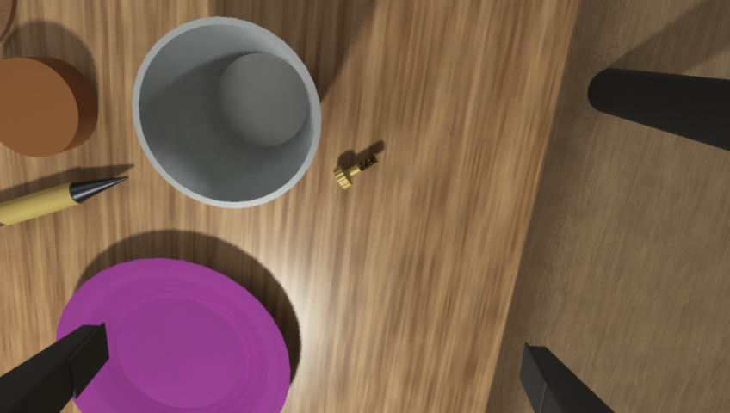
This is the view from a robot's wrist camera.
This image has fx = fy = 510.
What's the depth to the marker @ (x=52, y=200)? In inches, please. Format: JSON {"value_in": 12.4}
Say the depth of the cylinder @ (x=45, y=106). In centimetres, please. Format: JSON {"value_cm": 29.0}
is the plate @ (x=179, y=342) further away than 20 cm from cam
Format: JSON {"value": true}
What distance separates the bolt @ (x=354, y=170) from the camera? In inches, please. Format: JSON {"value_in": 12.1}
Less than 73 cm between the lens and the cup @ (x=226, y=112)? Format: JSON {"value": true}
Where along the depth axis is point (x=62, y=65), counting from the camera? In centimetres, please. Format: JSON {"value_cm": 29.5}
